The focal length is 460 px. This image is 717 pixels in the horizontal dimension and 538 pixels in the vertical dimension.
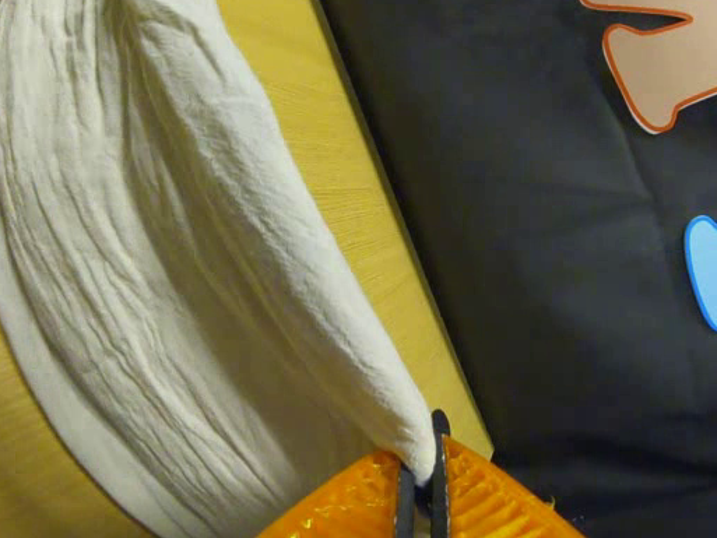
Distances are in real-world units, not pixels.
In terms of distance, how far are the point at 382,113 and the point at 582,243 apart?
0.343 meters

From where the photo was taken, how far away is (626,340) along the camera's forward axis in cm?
49.8

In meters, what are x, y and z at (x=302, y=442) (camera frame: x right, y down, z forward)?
(-0.022, 0.073, 0.154)

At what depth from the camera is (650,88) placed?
379 mm

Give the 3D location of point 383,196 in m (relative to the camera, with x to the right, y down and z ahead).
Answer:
(0.034, -0.115, 0.615)

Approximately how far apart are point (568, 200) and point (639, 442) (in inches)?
17.50

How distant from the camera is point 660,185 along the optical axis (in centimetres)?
41.5

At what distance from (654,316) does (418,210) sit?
0.360 metres

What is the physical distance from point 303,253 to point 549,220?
0.455 m

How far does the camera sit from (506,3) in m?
0.435

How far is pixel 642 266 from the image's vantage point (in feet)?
1.510

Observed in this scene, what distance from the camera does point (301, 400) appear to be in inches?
5.96

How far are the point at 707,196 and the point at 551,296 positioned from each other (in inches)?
9.72

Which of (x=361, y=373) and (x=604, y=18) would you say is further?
(x=604, y=18)

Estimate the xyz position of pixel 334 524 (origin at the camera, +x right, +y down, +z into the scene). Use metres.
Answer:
(-0.008, 0.067, 0.089)

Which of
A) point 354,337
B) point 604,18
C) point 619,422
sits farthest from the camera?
point 619,422

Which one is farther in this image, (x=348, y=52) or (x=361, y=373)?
(x=348, y=52)

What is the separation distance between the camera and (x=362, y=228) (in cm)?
53.7

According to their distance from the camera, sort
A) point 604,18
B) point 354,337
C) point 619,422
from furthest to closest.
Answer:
point 619,422, point 604,18, point 354,337

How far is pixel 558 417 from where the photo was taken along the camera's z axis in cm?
59.1

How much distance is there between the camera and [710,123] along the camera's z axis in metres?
0.357

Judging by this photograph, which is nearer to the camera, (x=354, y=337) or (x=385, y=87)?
(x=354, y=337)

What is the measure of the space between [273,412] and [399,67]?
21.95 inches
